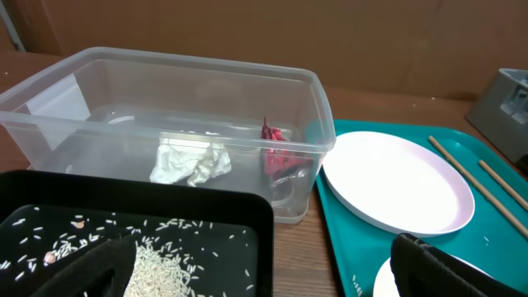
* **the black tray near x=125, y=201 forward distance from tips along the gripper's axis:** 147 mm
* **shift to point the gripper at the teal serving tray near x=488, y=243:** Right 251 mm, then down 153 mm
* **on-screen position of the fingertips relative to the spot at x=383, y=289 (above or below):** Above
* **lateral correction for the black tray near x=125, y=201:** Left
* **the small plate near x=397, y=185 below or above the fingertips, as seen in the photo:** Above
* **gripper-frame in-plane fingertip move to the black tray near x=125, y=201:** Left 140 mm, then down 94 mm
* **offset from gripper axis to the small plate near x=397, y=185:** Right 175 mm, then down 126 mm
